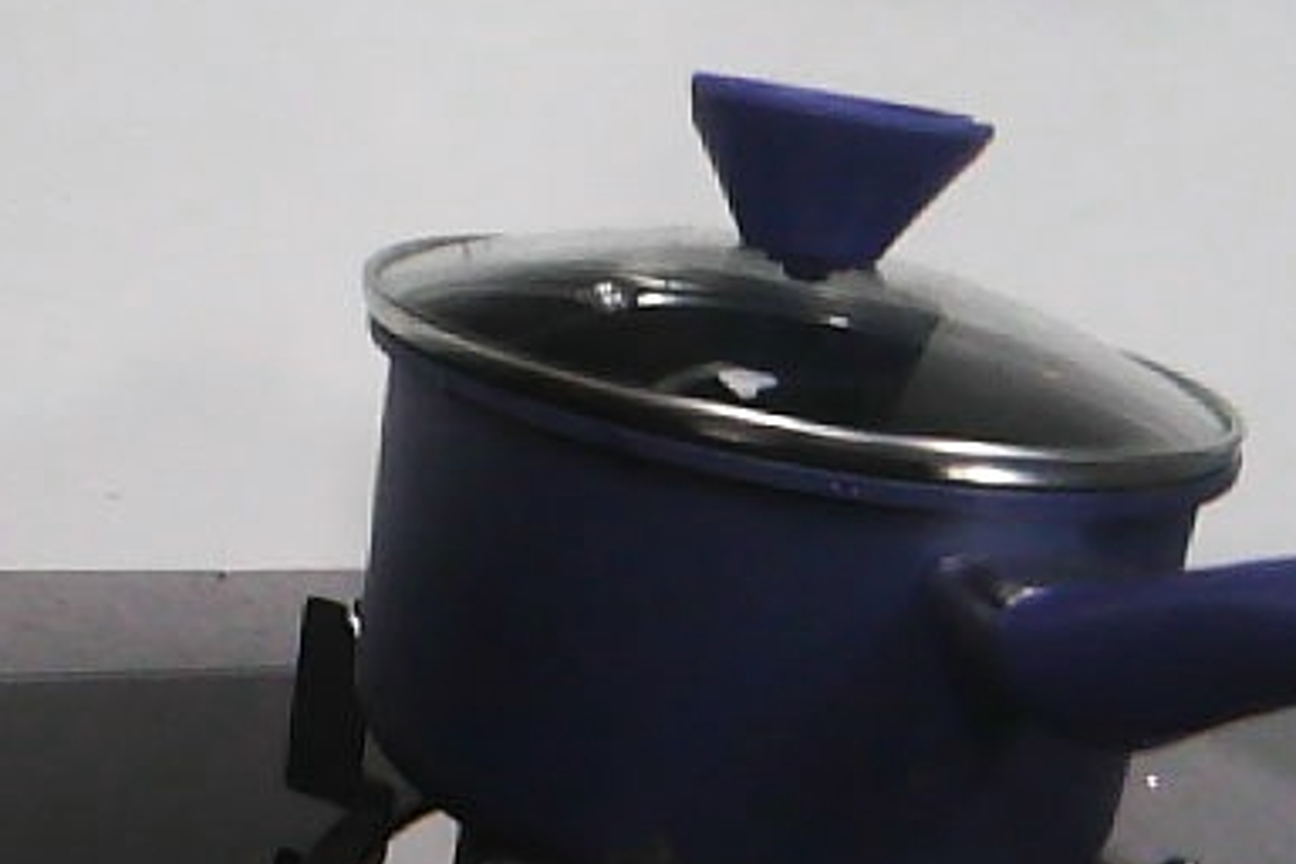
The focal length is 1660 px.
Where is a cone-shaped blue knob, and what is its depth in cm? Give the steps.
Location: (828, 173)
Edge pixels: (814, 275), (844, 96)
Span in the image = sqrt((844 - 814)**2 + (275 - 96)**2) = 181 px
Actual span ~ 3.6 cm
Depth = focal length * actual span / span in the image = 1660 * 3.6 / 181 = 33.0 cm
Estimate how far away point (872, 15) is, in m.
0.599
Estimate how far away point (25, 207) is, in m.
0.510
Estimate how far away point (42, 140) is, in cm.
50.5
